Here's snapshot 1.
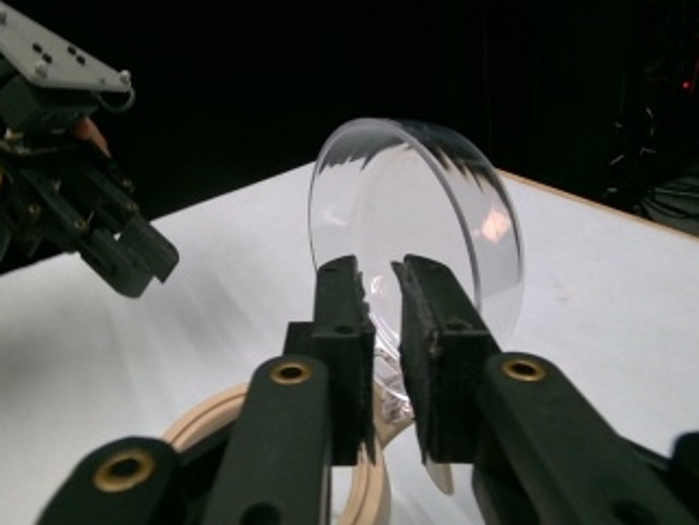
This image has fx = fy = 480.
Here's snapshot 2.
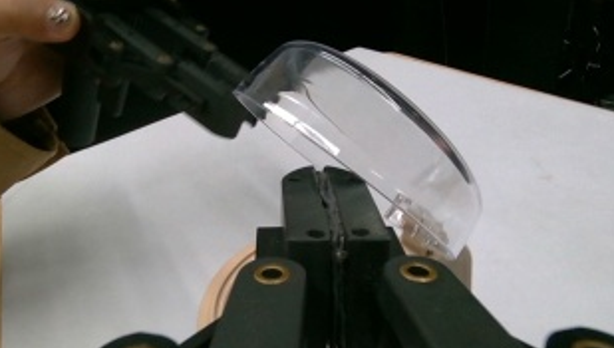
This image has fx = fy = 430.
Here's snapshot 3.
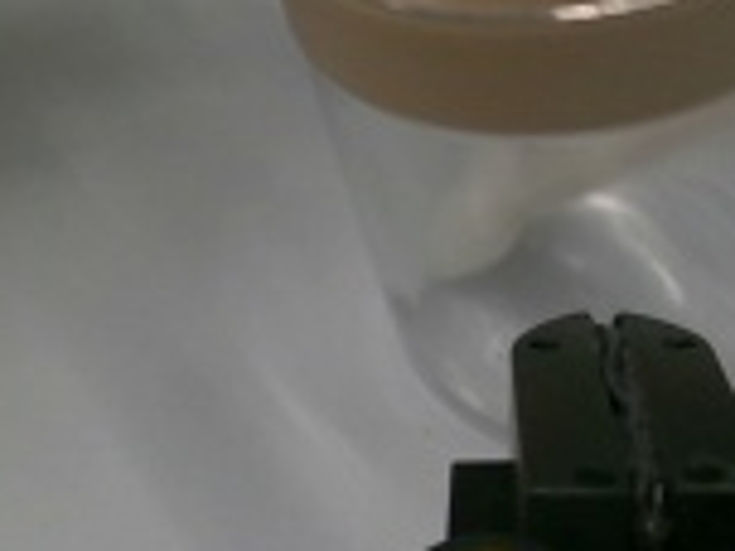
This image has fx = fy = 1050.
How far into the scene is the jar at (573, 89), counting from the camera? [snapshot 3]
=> Approx. 11.7 centimetres.
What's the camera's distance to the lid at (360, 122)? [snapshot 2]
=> Approx. 10.2 centimetres.
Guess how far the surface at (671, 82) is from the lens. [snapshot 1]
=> Approx. 155.9 centimetres.
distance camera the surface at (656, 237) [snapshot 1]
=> Approx. 37.1 centimetres.
